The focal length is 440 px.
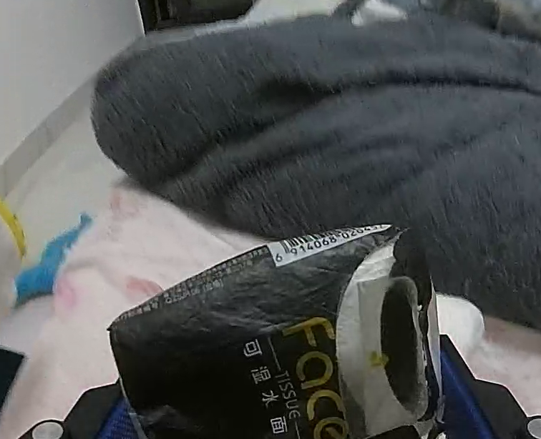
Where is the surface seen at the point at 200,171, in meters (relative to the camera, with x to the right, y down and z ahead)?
(-0.048, -0.033, 0.301)

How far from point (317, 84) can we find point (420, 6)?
26.9 cm

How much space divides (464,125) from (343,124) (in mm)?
76

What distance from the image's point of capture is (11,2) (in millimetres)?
1206

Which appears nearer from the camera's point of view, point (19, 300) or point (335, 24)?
point (335, 24)

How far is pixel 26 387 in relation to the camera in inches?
8.92

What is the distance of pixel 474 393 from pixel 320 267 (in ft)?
0.146

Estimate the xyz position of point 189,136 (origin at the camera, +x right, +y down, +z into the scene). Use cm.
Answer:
(-5.6, -5.8, 29.8)

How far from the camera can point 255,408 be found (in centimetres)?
8.6

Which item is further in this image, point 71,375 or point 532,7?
point 532,7

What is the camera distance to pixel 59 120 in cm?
155.9

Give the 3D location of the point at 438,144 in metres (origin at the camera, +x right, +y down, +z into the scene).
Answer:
(0.099, -0.045, 0.245)

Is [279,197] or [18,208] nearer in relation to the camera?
[279,197]

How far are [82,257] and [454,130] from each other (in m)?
0.277

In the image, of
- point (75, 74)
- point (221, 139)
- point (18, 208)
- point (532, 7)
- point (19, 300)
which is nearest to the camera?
point (221, 139)

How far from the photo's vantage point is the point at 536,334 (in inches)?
8.43

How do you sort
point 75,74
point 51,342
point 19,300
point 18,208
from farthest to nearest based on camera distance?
1. point 75,74
2. point 18,208
3. point 19,300
4. point 51,342

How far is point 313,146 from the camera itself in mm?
268

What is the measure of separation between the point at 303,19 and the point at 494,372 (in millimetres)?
302

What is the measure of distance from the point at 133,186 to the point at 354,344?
1.007 ft

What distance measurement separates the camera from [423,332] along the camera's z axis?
89 millimetres

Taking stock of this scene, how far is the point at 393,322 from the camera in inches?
3.47

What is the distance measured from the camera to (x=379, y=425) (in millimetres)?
87
